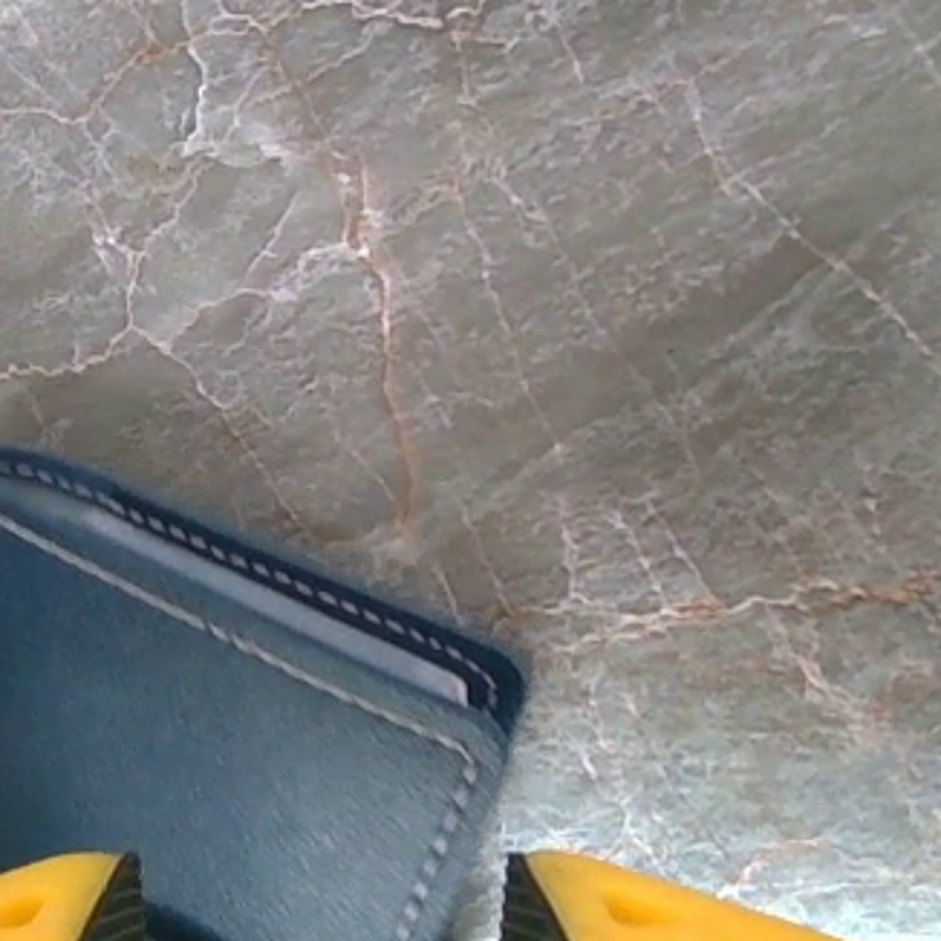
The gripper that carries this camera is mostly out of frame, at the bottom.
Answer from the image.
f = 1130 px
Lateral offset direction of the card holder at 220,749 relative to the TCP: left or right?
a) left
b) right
a) left
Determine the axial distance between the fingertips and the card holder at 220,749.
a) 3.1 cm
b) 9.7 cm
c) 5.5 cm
a) 3.1 cm
